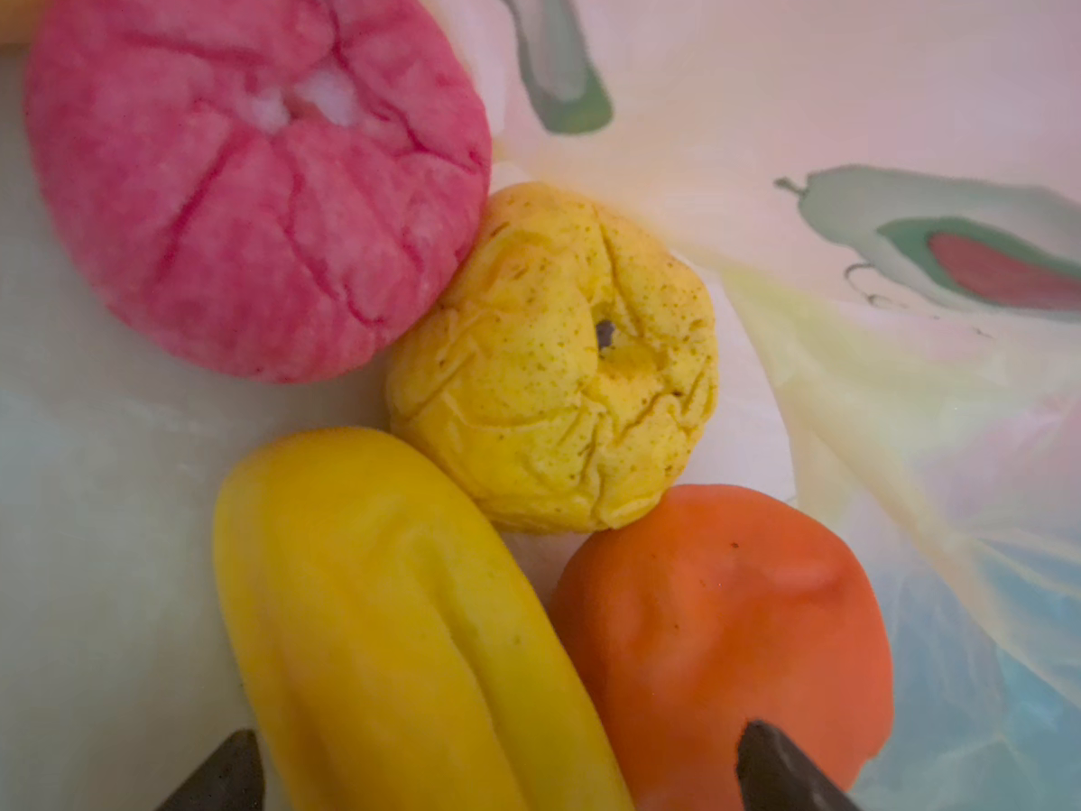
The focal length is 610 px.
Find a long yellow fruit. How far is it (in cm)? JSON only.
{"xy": [429, 726], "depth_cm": 8.7}
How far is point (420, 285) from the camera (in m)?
0.105
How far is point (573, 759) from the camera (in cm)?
10.0
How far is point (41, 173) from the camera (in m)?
0.084
